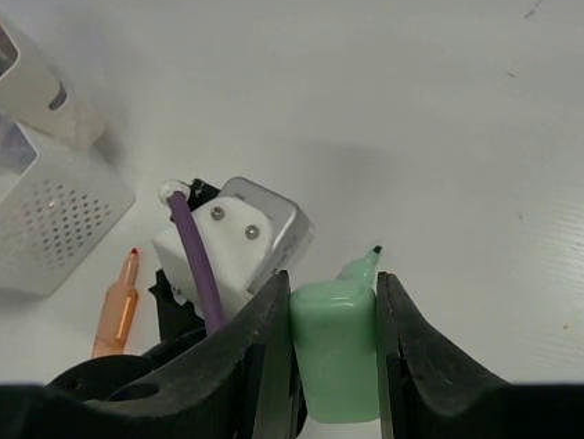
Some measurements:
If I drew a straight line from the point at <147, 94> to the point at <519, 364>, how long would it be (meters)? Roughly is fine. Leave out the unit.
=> 0.40
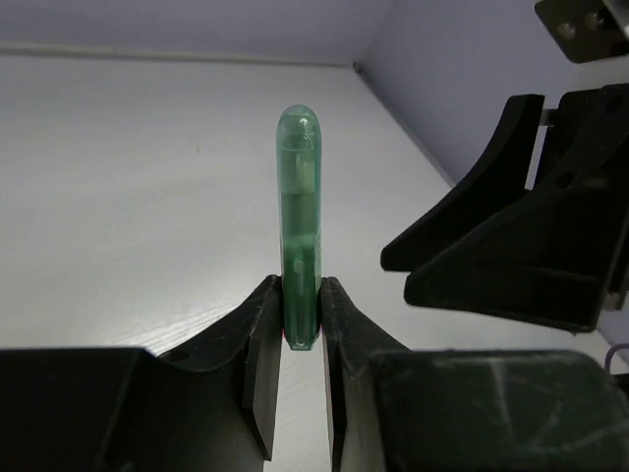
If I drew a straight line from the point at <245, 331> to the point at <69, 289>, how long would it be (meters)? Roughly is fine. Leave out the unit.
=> 0.34
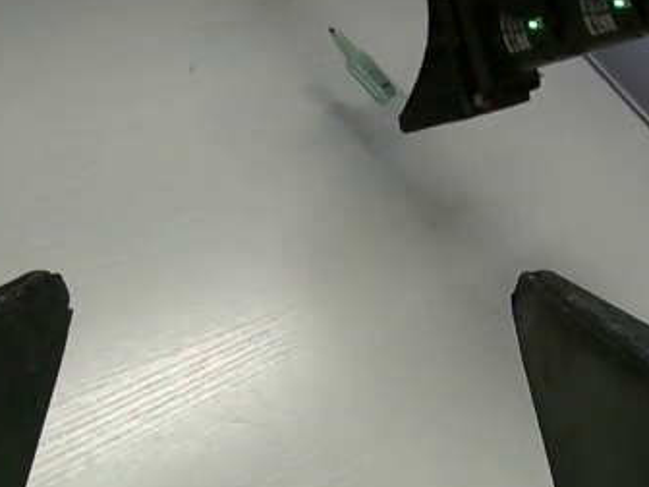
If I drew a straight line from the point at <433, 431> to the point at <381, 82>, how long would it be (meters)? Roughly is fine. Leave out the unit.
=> 0.31
